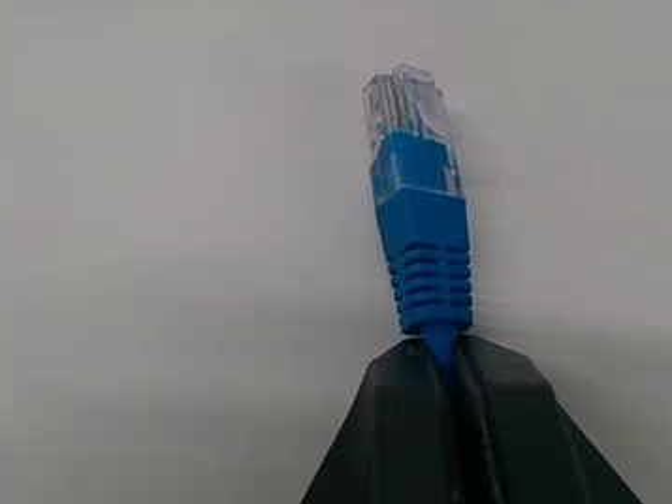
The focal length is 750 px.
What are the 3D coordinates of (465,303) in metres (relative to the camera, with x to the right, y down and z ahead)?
(0.017, 0.007, 0.094)

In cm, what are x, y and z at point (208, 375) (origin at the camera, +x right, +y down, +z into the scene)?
(-1.9, 1.8, 10.9)

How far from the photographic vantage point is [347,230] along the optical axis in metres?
0.120

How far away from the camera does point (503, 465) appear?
0.212 feet

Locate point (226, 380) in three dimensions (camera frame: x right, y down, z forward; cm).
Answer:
(-1.6, 1.9, 10.8)

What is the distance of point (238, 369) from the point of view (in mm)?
109

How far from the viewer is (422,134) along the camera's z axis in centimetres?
10.5

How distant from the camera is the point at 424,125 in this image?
0.107 m

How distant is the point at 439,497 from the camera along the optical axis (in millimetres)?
63

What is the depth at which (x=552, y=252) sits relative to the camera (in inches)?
4.45

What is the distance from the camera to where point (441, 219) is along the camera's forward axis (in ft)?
0.317

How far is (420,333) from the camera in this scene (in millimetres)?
93
